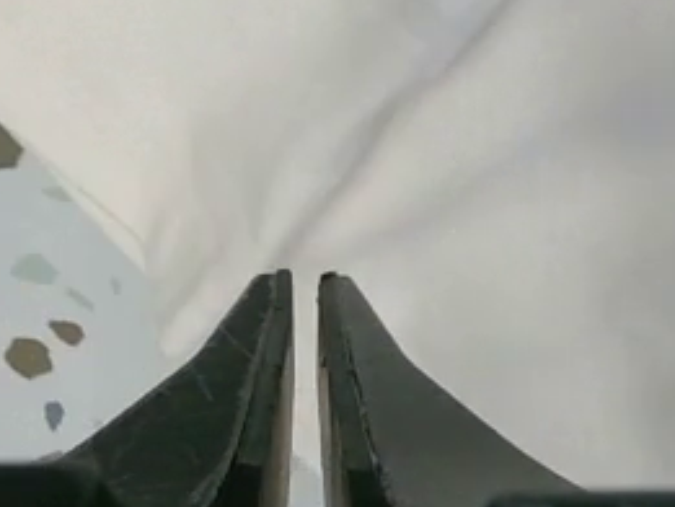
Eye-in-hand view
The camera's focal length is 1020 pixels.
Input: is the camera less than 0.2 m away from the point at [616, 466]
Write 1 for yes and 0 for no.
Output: 0
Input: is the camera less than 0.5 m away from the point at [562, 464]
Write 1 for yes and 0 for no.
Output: 1
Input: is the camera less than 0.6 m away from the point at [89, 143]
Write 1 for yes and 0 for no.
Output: 1
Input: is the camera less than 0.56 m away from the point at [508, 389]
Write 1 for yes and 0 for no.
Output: 1
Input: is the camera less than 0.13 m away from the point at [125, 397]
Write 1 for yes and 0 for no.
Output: 0
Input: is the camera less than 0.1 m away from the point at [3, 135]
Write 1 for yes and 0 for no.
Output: 0
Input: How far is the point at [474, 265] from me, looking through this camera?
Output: Approximately 0.246 m
